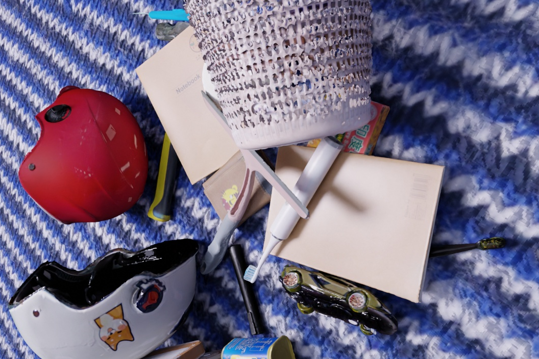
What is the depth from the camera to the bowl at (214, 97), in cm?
63.3
